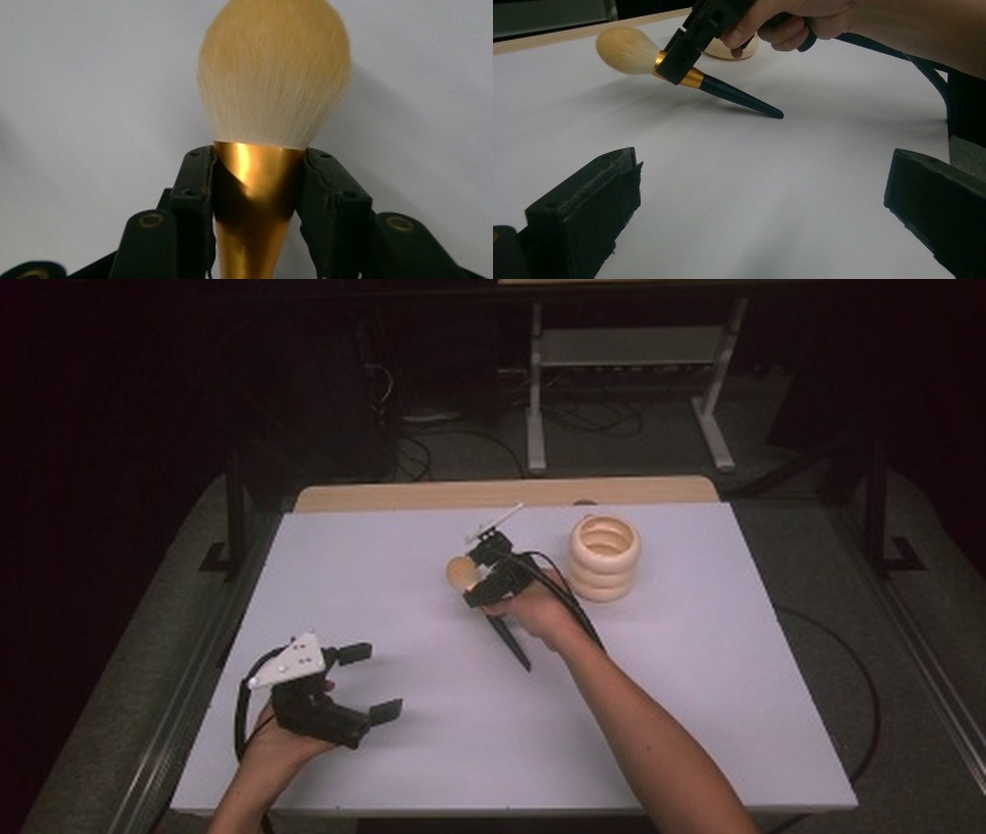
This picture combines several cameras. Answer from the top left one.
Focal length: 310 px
From the camera's viewpoint, the farther of the spot at pixel (450, 151) and the gold ferrule at (252, 211) is the spot at pixel (450, 151).
The spot at pixel (258, 84) appears at a camera distance of 7 cm.
The depth at the spot at pixel (396, 10) is 17 cm.
